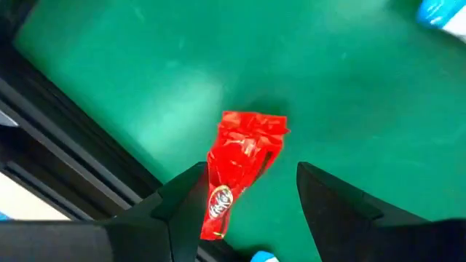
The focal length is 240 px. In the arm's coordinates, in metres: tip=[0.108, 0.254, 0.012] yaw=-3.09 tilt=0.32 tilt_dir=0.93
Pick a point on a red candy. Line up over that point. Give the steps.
Red candy: at (240, 157)
Where the gripper would land: (256, 174)
Error right in the picture ~ -0.007 m
Error up in the picture ~ 0.010 m
Picture right, in the arm's axes = (cos(yaw), sin(yaw)) = (cos(-3.09), sin(-3.09)) = (-0.999, -0.052)
Picture up, in the arm's axes = (-sin(yaw), cos(yaw)) = (0.052, -0.999)
Move = error right * picture right + error up * picture up = -0.007 * (-0.999, -0.052) + 0.010 * (0.052, -0.999) = (0.008, -0.010) m
Goal = tip + move = (0.108, 0.254) + (0.008, -0.010) = (0.116, 0.244) m
Length of the move = sqrt(0.008**2 + (-0.010)**2) = 0.013 m
Already lined up (within 0.02 m)? 0.013 < 0.02, so yes
